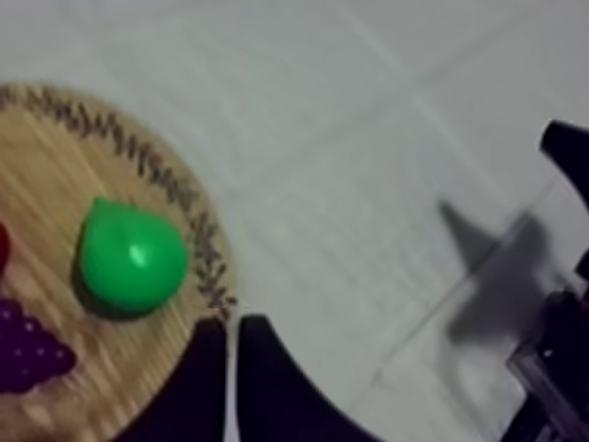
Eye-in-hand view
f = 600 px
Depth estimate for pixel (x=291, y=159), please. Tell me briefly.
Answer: Somewhere near 51 cm.
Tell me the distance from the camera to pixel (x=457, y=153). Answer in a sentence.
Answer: It's roughly 60 cm from the lens.
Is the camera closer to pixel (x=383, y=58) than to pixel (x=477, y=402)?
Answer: No.
